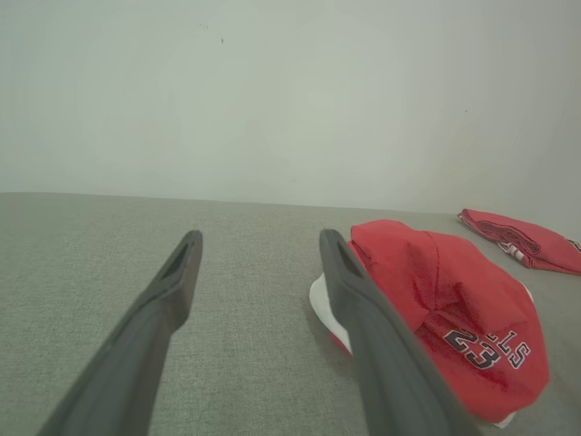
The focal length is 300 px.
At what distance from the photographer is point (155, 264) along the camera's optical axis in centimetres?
27.7

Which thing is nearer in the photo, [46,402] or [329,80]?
[46,402]

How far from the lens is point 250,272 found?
297 millimetres

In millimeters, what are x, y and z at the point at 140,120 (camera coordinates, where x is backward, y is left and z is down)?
(-524, 280, -184)

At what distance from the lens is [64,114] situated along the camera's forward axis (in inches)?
18.91

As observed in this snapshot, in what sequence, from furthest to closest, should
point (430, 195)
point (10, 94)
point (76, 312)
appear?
point (430, 195) > point (10, 94) > point (76, 312)

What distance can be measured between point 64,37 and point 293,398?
62.0cm

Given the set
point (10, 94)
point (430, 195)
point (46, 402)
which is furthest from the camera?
point (430, 195)

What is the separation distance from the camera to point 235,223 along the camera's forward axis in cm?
38.8

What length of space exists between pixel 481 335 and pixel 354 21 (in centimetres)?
57.3

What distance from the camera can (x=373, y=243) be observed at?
249 millimetres

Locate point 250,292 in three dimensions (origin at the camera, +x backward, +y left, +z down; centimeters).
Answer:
(-27.1, 3.8, 7.1)

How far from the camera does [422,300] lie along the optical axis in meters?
0.241

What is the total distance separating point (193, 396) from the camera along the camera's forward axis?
0.179 m

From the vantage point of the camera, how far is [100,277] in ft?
0.807

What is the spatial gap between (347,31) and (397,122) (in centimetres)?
21.9

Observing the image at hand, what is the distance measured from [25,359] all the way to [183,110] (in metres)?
0.478

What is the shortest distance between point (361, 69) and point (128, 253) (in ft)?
1.840

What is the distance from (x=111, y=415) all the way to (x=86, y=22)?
0.617 m

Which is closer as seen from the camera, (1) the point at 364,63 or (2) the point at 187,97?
(2) the point at 187,97

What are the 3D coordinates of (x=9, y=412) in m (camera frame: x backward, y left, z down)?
(-0.143, 0.167, 0.116)

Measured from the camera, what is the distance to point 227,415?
6.86 inches

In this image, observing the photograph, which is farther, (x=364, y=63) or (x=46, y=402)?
(x=364, y=63)
